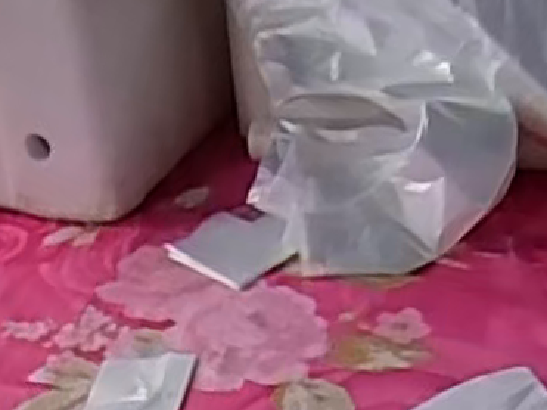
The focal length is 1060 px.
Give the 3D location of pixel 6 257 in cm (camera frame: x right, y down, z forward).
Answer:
(-20.6, 4.0, 82.4)

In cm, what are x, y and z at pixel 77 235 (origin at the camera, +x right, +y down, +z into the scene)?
(-15.5, 2.4, 84.0)

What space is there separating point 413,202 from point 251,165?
0.19 meters

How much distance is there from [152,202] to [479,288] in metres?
0.30

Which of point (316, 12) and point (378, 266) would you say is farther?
point (316, 12)

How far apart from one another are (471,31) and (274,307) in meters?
0.26

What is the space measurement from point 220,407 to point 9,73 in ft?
1.09

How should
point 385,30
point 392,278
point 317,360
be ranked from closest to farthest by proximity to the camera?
point 317,360 → point 392,278 → point 385,30

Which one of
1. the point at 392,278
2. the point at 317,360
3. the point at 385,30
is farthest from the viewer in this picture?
the point at 385,30

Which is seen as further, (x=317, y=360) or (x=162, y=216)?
(x=162, y=216)

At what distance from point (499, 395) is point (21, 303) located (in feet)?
1.12

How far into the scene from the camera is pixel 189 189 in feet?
2.94

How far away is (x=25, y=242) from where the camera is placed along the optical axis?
839mm

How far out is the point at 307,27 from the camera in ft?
2.80

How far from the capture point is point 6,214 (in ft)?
2.92

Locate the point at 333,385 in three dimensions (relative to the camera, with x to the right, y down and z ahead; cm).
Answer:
(3.7, 10.9, 64.6)

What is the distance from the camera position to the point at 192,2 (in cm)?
90.1

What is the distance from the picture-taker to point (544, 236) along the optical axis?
78.4 cm

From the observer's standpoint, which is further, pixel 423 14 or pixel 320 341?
pixel 423 14

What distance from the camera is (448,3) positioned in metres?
0.80

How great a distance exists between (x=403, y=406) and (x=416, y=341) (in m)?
0.07

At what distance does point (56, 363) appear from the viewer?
0.69m

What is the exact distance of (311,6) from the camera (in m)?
0.86
